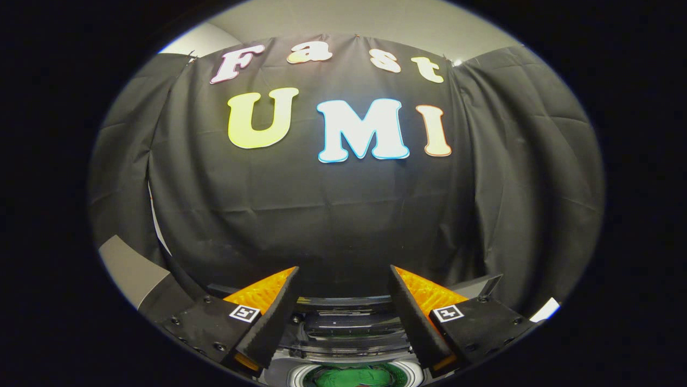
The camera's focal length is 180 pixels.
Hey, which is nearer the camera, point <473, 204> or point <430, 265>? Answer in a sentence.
Point <473, 204> is the nearer one.
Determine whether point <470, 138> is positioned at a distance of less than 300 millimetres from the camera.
No.
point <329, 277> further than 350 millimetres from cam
Yes.
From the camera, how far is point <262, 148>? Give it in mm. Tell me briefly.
About 645 millimetres from the camera.
